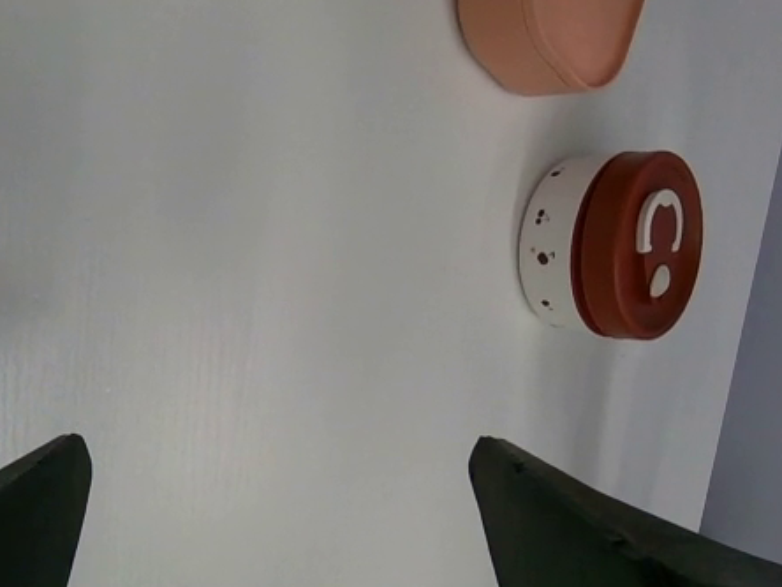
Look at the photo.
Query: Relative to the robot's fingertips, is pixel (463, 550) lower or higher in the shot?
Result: lower
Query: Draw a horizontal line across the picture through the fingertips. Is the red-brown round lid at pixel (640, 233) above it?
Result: yes
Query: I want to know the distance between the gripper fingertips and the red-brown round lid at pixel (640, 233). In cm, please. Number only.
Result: 33.8
